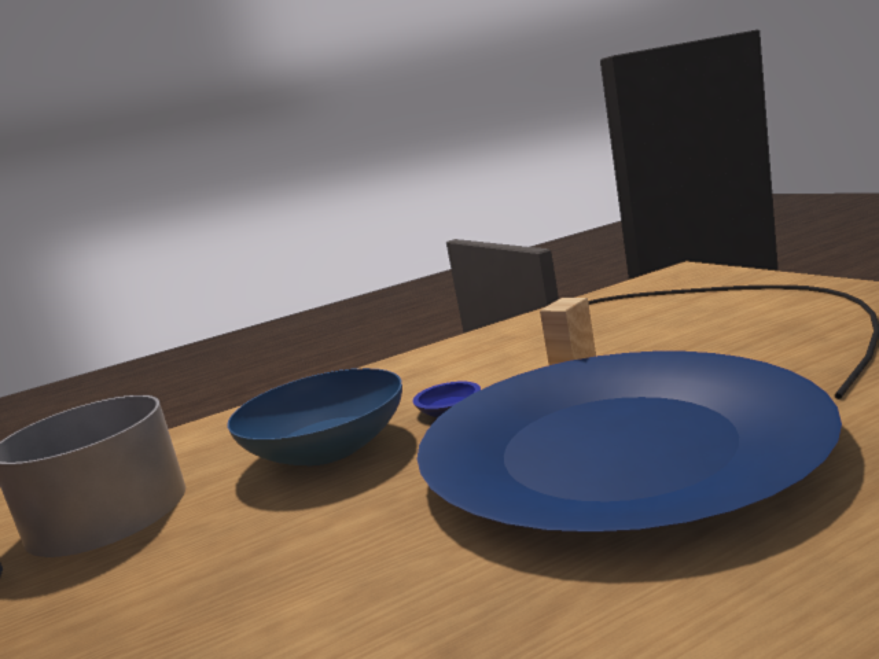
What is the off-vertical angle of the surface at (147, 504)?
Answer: 0 deg
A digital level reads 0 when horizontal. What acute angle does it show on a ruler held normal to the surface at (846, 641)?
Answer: 90 deg
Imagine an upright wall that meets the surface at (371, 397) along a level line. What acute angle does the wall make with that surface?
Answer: 44 deg
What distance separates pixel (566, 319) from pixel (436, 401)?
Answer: 117 mm
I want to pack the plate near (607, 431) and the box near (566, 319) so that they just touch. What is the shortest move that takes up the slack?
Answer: 13 mm
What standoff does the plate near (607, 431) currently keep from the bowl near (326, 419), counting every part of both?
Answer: 29 mm
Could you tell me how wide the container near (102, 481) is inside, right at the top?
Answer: 99 mm
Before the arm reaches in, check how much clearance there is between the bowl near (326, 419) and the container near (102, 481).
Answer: 38 mm
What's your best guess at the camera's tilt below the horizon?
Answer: 15 deg
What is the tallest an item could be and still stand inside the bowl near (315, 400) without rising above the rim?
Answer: 30 mm
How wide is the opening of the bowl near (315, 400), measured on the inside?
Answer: 121 mm
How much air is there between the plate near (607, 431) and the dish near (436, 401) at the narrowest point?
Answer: 11 mm
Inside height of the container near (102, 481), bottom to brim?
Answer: 59 mm
